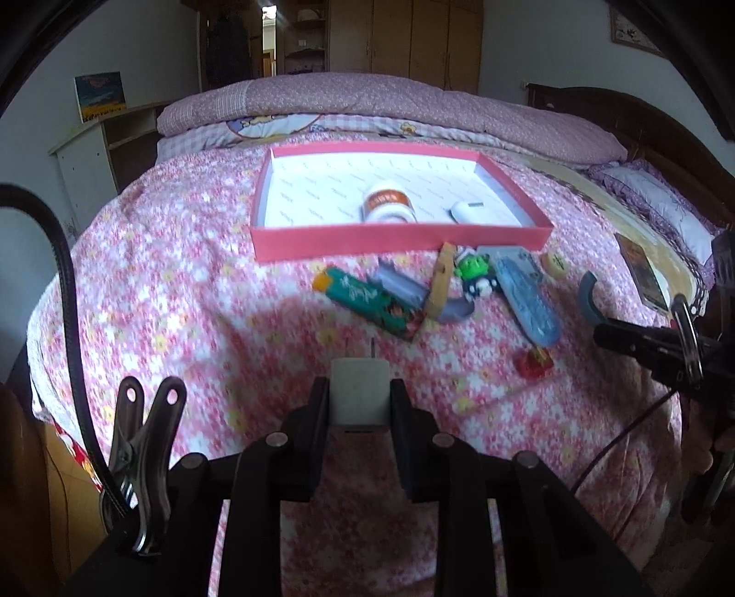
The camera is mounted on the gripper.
What's the camera's distance to the white charger at (x=359, y=391)? 10.7 cm
Which one is deeper in the image, the flowered bedspread at (x=184, y=284) or the surface at (x=576, y=414)? The flowered bedspread at (x=184, y=284)
Now determine: the surface at (x=435, y=350) or the surface at (x=261, y=91), which is farther from the camera? The surface at (x=261, y=91)
Am I right that the surface at (x=178, y=133) is closer to the camera than the surface at (x=278, y=186), or not? Write 1 for yes and 0 for no. 0
Please report the distance between the lens and the surface at (x=529, y=394). 14.9 cm
What's the distance to the surface at (x=441, y=304) from the camera position? 16.6 cm
Could you work out the distance between the flowered bedspread at (x=184, y=284) and the white charger at (x=359, y=391)? 16.0 cm
How far are the surface at (x=576, y=414) and the surface at (x=435, y=350) from each other? 11.7 cm
